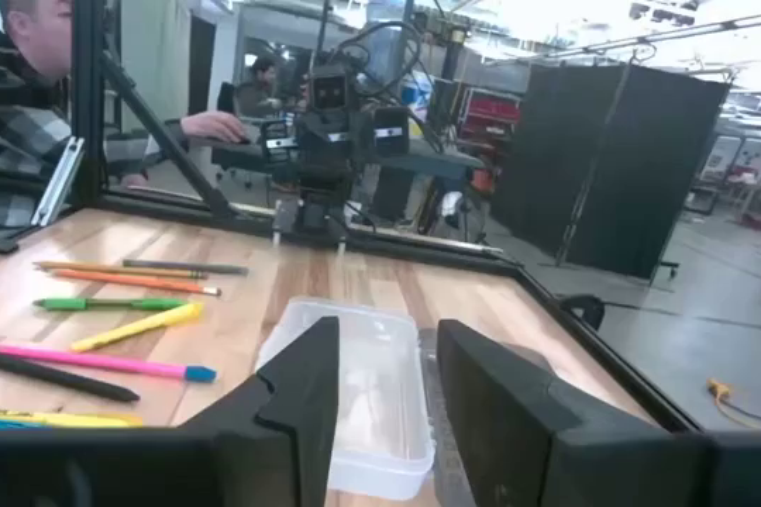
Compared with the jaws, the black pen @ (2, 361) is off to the left.
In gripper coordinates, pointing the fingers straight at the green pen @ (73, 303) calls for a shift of 27.4 cm to the left and 14.1 cm down.
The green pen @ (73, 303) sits 42.8 cm from the gripper's fingertips.
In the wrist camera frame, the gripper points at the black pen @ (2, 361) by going down.
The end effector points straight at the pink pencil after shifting 13.4 cm to the left and 16.6 cm down.
